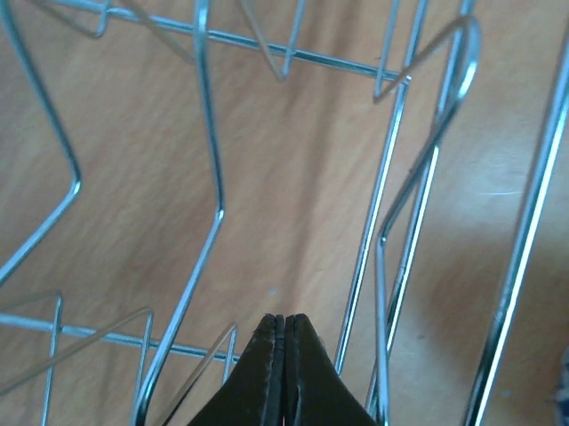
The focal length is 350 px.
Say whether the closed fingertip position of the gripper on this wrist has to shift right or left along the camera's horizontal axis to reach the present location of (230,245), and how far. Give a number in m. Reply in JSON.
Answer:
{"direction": "left", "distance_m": 0.022}

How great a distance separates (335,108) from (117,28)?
0.093 m

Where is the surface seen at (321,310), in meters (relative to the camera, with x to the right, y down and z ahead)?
(0.017, 0.044, 0.151)

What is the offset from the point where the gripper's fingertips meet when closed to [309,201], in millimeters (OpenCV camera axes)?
(11, -37, 52)

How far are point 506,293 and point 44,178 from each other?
20.4cm

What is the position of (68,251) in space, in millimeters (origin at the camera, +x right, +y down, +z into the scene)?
(-88, 17, 143)

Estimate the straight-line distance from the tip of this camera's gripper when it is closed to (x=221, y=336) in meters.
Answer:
0.064

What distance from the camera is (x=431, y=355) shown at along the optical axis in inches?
6.16

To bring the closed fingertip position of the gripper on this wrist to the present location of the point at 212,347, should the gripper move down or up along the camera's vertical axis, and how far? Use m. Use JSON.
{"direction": "down", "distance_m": 0.026}

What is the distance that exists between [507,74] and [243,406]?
16.5 centimetres

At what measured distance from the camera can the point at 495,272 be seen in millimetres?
155

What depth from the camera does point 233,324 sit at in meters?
0.150

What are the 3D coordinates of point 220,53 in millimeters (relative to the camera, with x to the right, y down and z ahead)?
(-25, -63, 140)

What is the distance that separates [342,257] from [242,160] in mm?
60

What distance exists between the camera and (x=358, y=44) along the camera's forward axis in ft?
0.468

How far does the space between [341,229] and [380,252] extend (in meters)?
0.020

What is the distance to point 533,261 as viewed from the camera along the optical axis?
0.510 feet

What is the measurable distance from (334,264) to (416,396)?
0.073m

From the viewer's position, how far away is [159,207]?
0.471 feet

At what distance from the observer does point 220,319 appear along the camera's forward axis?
14.9cm

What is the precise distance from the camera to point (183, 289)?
147mm

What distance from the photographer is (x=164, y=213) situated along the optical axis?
5.66 inches
